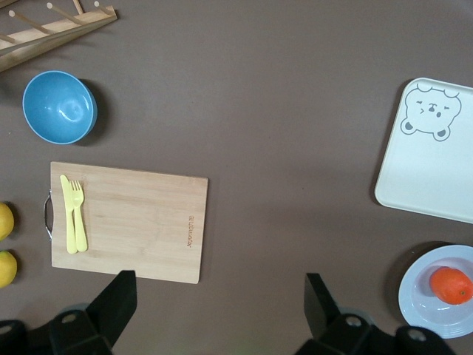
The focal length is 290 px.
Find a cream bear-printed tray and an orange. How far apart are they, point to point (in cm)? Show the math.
Cream bear-printed tray: at (426, 174), depth: about 59.9 cm
Orange: at (451, 285), depth: about 59.1 cm
Offset in the image plane: about 23.6 cm
Depth offset = 59.9 - 59.1 = 0.8 cm
Total distance = sqrt(offset in the image plane^2 + depth offset^2) = sqrt(23.6^2 + 0.8^2) = 23.6 cm
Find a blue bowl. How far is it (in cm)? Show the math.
Location: (60, 106)
Edge pixels: (34, 131), (82, 83)
Size in the image = sqrt((82 - 34)^2 + (131 - 83)^2) = 68 px
Actual size: about 13.2 cm
Depth = focal length * actual size / size in the image = 290 * 13.2 / 68 = 56.3 cm
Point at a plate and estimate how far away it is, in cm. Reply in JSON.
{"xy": [423, 310], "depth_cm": 64.3}
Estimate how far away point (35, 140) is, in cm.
59.8
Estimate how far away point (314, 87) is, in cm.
57.6
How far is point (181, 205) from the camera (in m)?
0.606
